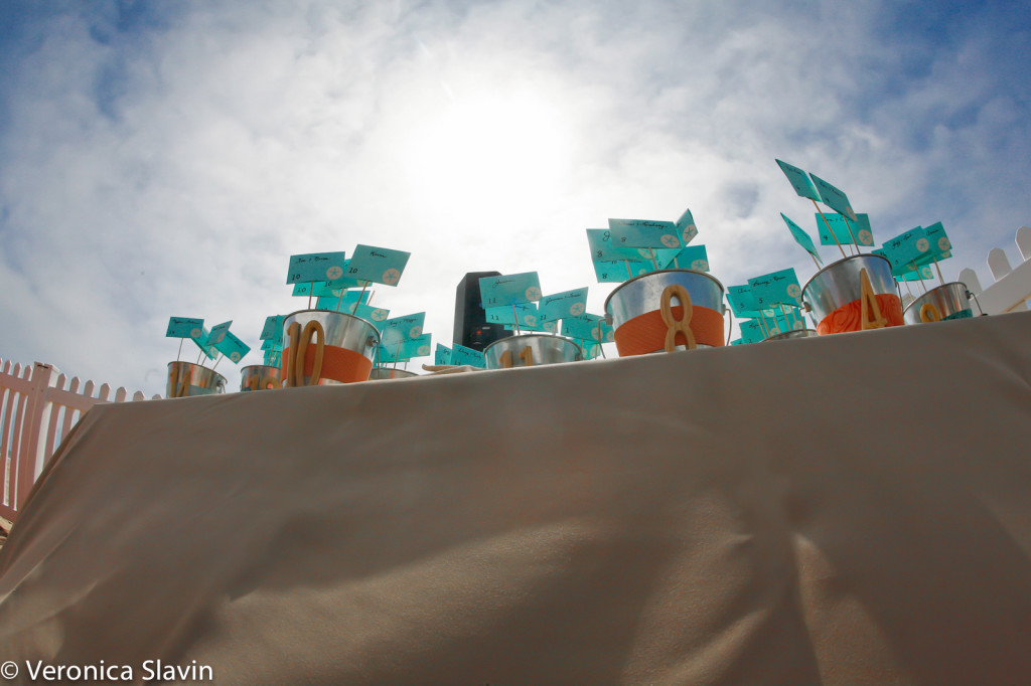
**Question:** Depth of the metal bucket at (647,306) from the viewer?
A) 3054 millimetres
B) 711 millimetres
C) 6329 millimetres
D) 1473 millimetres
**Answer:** B

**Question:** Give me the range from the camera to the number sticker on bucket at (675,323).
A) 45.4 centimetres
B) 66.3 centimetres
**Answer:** B

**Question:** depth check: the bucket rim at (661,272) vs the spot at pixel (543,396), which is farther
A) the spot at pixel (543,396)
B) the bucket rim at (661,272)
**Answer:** B

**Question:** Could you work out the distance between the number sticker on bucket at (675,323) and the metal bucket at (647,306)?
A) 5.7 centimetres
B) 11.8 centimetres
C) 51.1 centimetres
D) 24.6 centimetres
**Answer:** A

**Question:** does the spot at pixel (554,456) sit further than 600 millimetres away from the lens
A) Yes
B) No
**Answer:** B

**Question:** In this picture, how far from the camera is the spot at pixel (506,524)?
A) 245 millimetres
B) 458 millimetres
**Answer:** B

